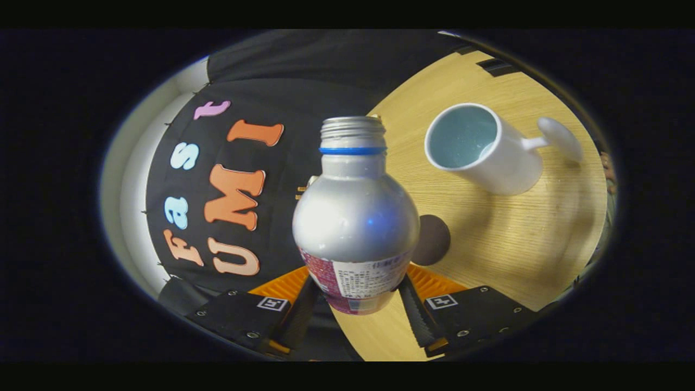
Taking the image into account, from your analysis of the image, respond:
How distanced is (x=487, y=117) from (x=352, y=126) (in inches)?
4.61

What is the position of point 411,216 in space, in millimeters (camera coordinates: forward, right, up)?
(83, 29, -8)

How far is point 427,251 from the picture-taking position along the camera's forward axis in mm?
218

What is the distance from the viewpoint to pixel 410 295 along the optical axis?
0.09 meters

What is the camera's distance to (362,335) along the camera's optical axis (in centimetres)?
31.5

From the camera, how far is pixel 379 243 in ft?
0.24

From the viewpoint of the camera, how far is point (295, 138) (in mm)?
660

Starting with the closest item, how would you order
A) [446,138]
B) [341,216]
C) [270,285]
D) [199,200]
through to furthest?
1. [341,216]
2. [270,285]
3. [446,138]
4. [199,200]

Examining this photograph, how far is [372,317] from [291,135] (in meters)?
0.75

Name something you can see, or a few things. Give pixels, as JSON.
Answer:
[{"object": "table", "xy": [505, 244]}]

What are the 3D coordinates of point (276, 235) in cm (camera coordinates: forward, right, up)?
(71.3, -32.5, -16.6)

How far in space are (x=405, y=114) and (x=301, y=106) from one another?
20.65 inches

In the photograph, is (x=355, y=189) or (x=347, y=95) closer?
(x=355, y=189)

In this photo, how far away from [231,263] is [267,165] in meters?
0.56

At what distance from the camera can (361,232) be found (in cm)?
7.2

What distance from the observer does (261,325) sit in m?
0.05

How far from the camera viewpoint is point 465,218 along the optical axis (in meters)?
0.17

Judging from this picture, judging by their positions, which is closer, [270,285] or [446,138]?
[270,285]
